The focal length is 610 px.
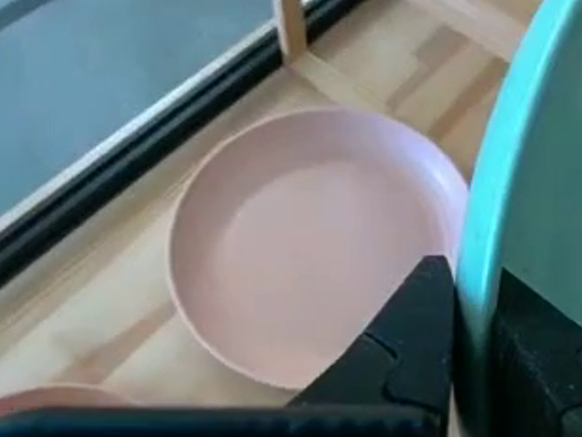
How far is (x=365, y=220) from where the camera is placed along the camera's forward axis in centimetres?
41.9

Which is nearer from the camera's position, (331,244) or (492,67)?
(331,244)

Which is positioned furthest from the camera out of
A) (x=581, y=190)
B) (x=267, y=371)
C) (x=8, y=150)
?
(x=8, y=150)

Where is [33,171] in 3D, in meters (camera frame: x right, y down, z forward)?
(-0.585, -0.113, 1.548)

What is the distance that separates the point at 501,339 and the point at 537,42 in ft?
0.142

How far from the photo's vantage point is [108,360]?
0.394 meters

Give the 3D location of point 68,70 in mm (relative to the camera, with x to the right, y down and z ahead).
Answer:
(-564, -385, 1700)

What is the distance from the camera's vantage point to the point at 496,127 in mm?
87

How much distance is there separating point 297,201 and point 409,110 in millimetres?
115

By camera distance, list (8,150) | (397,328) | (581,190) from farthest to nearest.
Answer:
1. (8,150)
2. (581,190)
3. (397,328)

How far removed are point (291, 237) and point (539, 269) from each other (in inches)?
12.24

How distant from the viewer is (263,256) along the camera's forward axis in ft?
1.363

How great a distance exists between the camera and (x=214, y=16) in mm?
1761

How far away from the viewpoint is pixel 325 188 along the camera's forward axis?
0.434 metres

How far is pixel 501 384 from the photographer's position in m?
0.077

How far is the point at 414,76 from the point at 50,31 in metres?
1.548

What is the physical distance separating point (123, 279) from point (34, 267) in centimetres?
5.8

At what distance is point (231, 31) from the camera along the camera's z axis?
1.725m

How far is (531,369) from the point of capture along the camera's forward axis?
6.5cm

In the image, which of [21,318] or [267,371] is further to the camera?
[21,318]

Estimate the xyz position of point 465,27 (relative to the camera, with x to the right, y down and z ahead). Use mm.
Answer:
(89, -98, 300)

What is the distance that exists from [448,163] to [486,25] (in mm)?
129

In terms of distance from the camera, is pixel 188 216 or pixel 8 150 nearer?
pixel 188 216
